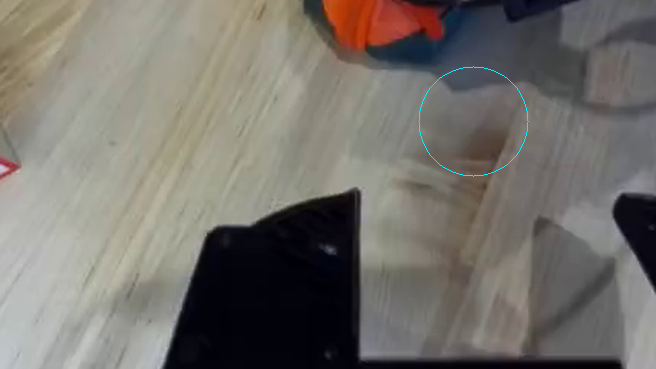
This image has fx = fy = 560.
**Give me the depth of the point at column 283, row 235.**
16.8 centimeters

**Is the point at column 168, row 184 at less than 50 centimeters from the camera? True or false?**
true

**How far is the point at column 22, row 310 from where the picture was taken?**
26.7 centimeters

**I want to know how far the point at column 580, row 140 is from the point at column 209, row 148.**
19.1 centimeters

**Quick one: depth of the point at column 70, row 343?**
26.4 centimeters

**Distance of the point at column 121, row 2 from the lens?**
30.2 centimeters

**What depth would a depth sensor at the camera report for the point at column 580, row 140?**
28.5 centimeters

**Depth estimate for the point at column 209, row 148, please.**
28.4 centimeters

